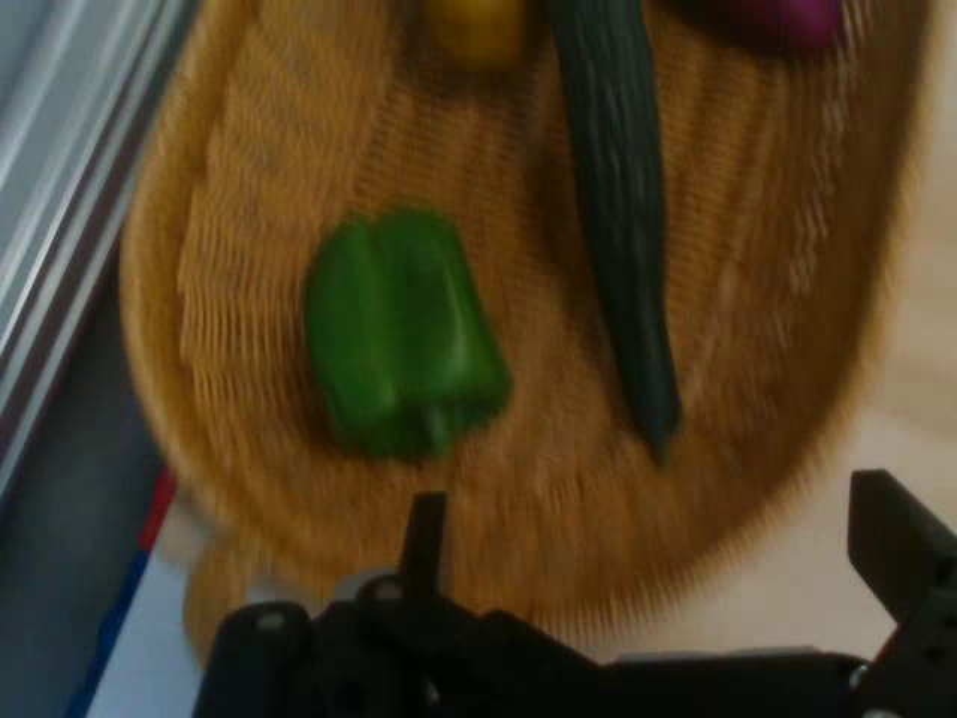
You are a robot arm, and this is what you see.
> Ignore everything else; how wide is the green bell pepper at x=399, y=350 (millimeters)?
about 65 mm
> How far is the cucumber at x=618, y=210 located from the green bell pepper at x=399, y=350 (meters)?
about 0.094 m
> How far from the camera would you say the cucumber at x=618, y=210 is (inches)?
about 12.9 in
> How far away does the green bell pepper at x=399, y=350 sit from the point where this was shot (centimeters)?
about 31.8 cm
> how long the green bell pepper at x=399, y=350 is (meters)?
about 0.093 m
